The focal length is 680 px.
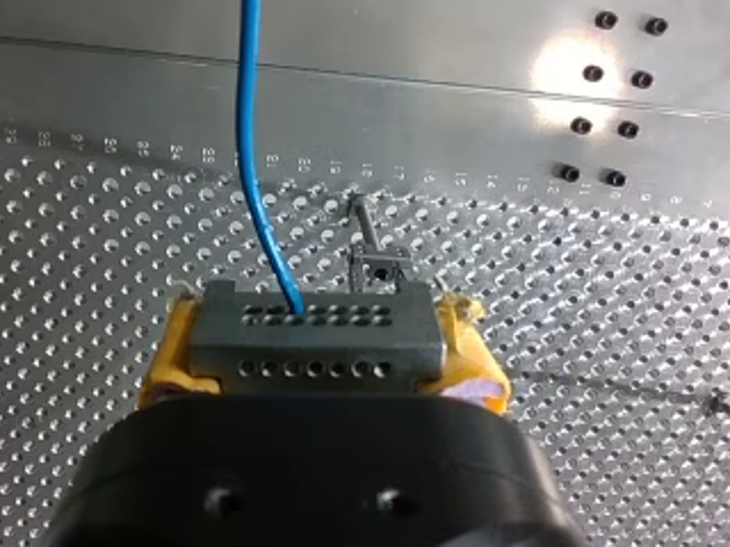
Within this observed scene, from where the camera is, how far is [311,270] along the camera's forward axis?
1.572 feet

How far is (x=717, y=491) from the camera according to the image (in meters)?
0.571

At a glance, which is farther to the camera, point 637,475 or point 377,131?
point 637,475

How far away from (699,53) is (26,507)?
22.91 inches

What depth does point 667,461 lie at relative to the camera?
21.93 inches

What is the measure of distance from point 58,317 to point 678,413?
0.468 metres

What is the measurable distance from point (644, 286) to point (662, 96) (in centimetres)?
13.0

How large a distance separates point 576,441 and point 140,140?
15.43 inches

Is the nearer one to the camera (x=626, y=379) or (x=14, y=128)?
(x=14, y=128)

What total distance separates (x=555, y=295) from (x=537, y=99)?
0.138m

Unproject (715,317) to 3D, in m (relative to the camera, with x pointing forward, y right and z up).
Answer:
(0.514, 0.251, -0.032)

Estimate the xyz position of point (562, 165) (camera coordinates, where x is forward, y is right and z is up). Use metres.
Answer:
(0.465, 0.129, 0.071)

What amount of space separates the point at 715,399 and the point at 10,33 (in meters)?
0.552

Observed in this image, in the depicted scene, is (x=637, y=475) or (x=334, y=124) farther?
(x=637, y=475)

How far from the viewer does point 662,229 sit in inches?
19.15

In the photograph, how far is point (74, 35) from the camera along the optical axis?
41.2 centimetres

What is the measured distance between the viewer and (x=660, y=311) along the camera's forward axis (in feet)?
1.669

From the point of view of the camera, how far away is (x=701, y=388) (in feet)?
1.754

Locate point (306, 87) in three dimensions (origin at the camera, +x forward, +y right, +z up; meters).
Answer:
(0.435, -0.037, 0.117)

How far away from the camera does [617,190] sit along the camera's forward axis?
18.67 inches

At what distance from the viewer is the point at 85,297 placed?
472mm
